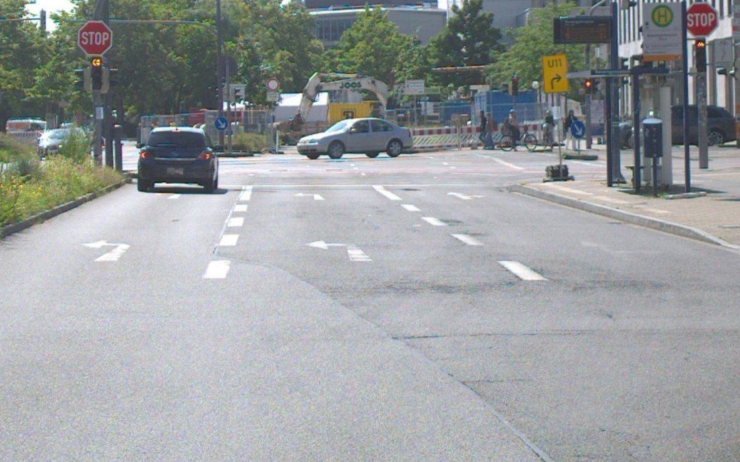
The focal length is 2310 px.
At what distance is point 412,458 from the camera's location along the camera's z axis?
10.6 m

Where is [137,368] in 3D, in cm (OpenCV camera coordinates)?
(-145, 85, 1439)

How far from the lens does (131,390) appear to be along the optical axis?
13.0 metres

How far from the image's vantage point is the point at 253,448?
10889mm

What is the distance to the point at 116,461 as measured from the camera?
33.9 feet

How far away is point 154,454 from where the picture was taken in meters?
10.6

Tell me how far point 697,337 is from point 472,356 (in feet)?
6.75

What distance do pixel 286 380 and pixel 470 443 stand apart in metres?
2.71

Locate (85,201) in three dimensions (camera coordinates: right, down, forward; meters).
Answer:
(-4.93, -0.51, 39.92)

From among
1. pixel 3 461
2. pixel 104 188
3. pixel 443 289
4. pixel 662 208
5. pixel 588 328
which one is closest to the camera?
pixel 3 461

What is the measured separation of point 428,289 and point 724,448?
10410 millimetres

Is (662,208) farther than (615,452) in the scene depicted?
Yes

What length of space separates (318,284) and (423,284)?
1.02 metres

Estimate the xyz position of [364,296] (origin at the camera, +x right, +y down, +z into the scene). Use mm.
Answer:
(-48, 570, 20115)

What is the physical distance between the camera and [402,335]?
1684 cm

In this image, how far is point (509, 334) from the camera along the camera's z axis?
656 inches

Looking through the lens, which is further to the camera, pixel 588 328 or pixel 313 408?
pixel 588 328

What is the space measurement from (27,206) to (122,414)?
19089 millimetres

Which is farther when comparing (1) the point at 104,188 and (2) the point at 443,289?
(1) the point at 104,188

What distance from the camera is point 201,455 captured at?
10514mm

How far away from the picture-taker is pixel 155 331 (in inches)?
664

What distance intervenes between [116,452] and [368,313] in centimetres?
810

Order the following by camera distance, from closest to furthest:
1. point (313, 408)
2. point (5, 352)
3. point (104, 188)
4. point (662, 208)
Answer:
point (313, 408) → point (5, 352) → point (662, 208) → point (104, 188)
